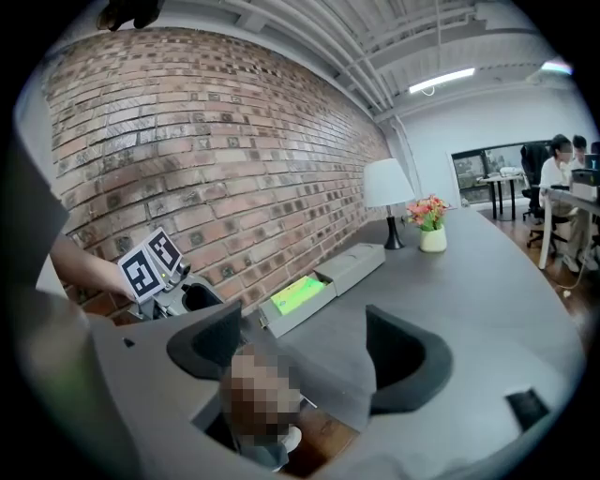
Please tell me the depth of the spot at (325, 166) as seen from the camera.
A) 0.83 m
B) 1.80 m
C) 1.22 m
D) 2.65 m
A
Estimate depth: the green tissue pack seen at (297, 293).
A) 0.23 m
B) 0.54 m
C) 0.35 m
C
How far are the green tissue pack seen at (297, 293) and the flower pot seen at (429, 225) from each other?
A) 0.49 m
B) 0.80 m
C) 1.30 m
A
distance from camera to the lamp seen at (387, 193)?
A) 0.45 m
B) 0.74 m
A
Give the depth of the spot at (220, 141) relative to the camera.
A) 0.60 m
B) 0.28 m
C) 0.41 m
C
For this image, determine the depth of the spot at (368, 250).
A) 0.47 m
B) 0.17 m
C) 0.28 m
A
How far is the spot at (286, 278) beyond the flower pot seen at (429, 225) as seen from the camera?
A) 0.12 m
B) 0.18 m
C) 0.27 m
B
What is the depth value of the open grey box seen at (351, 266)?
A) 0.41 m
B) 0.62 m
A
